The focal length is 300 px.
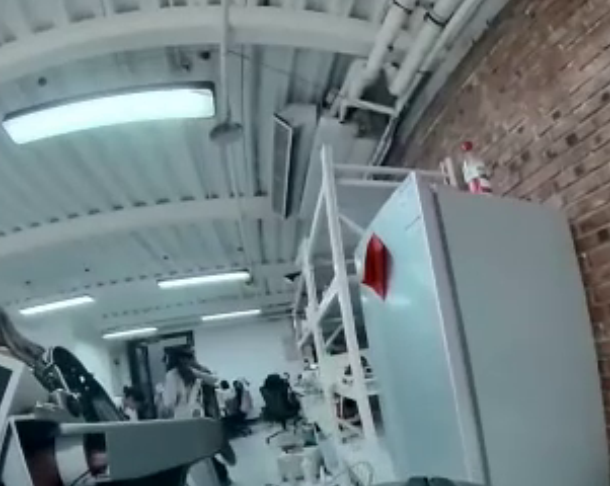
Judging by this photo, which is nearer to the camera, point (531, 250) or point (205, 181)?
point (531, 250)

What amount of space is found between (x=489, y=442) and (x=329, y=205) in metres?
1.019

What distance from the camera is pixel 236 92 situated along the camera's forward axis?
7.300ft

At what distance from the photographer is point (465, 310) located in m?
0.567

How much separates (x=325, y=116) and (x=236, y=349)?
353.6cm

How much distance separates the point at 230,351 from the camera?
14.705 feet

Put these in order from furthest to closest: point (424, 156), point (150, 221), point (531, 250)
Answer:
point (150, 221), point (424, 156), point (531, 250)

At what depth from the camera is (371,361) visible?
3.213 ft

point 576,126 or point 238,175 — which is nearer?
point 576,126

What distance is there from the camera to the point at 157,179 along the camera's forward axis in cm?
301.6

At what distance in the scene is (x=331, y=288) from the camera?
1.309 m

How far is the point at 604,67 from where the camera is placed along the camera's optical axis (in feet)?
2.176

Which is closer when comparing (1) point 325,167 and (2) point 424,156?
(1) point 325,167

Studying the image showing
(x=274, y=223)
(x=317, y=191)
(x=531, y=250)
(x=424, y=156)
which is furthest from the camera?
(x=274, y=223)

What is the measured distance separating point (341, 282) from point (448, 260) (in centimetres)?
57.6

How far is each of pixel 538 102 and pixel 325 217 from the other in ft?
3.581

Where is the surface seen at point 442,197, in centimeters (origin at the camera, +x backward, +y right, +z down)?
(-66.9, 30.4, -11.7)

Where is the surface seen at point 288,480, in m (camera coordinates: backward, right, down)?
(-2.650, -0.347, 2.367)

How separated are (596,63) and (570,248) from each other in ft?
2.155

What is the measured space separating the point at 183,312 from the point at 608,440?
493.8 centimetres

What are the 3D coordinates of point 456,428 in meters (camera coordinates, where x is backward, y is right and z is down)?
(-0.482, 0.286, 0.369)

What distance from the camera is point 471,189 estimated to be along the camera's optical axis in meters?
0.812

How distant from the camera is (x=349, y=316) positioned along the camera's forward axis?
1.096m
